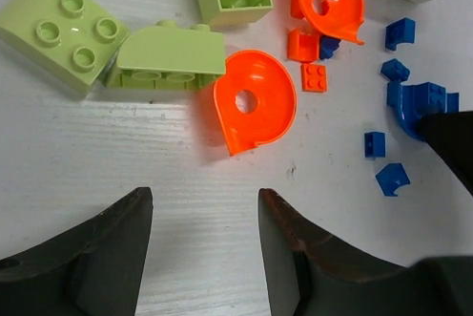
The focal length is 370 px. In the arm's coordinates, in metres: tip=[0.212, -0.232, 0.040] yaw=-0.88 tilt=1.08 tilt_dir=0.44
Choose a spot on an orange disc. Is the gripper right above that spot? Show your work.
Orange disc: pixel (255, 73)
Going straight down, the gripper lands at: (180, 198)
Gap right in the image ≈ 0.034 m
Gap up in the image ≈ 0.064 m
Image right, in the arm's axes = (cos(yaw), sin(yaw)) = (cos(-0.88), sin(-0.88)) = (0.637, -0.771)
Image up, in the arm's axes = (-sin(yaw), cos(yaw)) = (0.771, 0.637)
Move = gap right * image right + gap up * image up = 0.034 * (0.637, -0.771) + 0.064 * (0.771, 0.637) = (0.071, 0.015) m
New position = tip + move = (0.212, -0.232) + (0.071, 0.015) = (0.283, -0.217) m
Distance to move = sqrt(0.071^2 + 0.015^2) = 0.073 m
Lined up (within 0.02 m)? 0.073 >= 0.02, so no
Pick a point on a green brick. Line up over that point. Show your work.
Green brick: pixel (49, 21)
Going straight down, the gripper lands at: (180, 198)
Gap right in the image ≈ -0.062 m
Gap up in the image ≈ 0.066 m
Image right, in the arm's axes = (cos(yaw), sin(yaw)) = (cos(-0.88), sin(-0.88)) = (0.637, -0.771)
Image up, in the arm's axes = (-sin(yaw), cos(yaw)) = (0.771, 0.637)
Move = gap right * image right + gap up * image up = -0.062 * (0.637, -0.771) + 0.066 * (0.771, 0.637) = (0.011, 0.090) m
New position = tip + move = (0.212, -0.232) + (0.011, 0.090) = (0.223, -0.142) m
Distance to move = sqrt(0.011^2 + 0.090^2) = 0.091 m
Lined up before moving (within 0.02 m)? 0.091 >= 0.02, so no
